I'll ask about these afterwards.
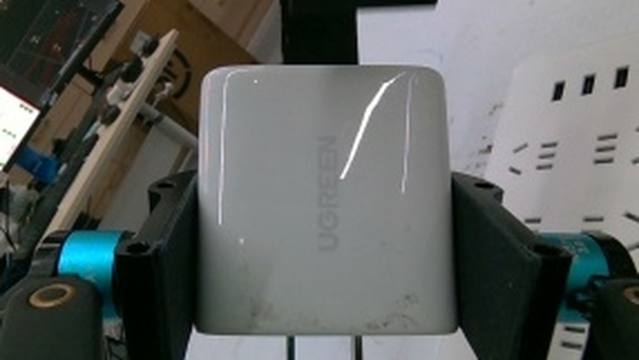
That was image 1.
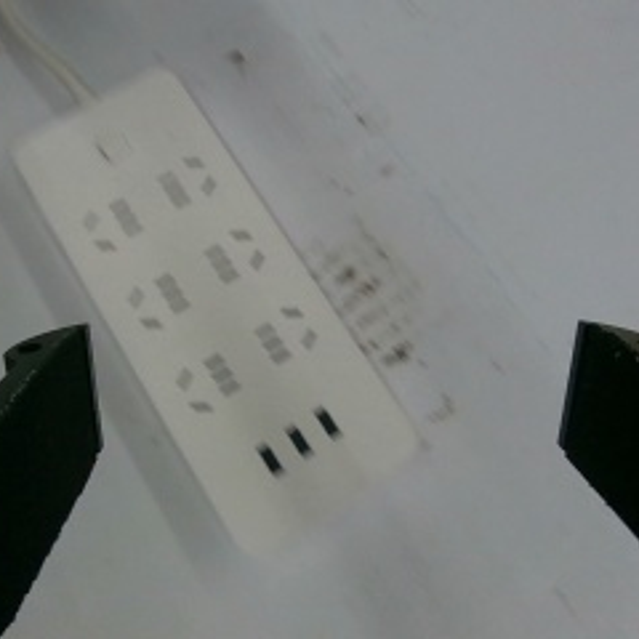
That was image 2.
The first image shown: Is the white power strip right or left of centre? right
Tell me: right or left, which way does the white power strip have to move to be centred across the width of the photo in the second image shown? right
